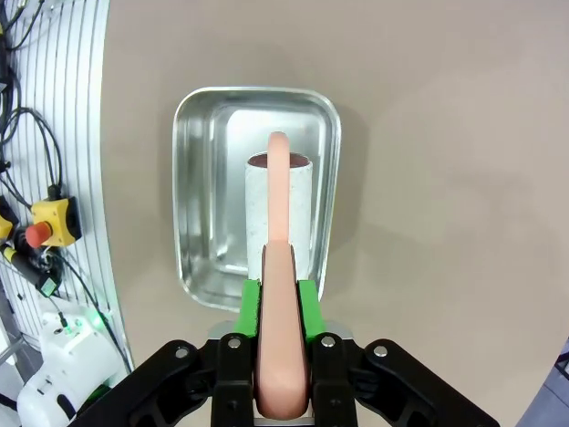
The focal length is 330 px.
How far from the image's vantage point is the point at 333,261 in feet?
1.034

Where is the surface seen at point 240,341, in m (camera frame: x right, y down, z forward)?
(-0.015, 0.042, 0.103)

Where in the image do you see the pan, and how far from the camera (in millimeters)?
(198,178), 295 millimeters

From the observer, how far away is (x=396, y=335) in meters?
0.329

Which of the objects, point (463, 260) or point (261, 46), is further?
point (463, 260)

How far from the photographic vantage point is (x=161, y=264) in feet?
1.133

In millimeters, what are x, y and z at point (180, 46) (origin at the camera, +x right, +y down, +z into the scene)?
(-99, -159, 278)

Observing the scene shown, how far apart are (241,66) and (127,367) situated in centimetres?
64.0

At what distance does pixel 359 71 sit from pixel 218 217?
190mm

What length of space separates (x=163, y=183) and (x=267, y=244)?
0.200 meters

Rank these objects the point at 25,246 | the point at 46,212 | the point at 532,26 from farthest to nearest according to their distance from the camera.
1. the point at 25,246
2. the point at 46,212
3. the point at 532,26

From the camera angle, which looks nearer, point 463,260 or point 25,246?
point 463,260

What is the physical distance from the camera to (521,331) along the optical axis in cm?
30.6

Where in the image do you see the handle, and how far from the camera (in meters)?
(277,269), 0.144 meters

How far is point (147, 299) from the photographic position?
0.364m

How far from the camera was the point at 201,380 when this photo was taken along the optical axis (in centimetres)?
9.4

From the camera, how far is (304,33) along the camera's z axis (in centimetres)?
26.0

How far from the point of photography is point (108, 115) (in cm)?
30.6

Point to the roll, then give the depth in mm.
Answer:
[301,207], 201 mm

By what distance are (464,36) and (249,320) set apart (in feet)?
0.953
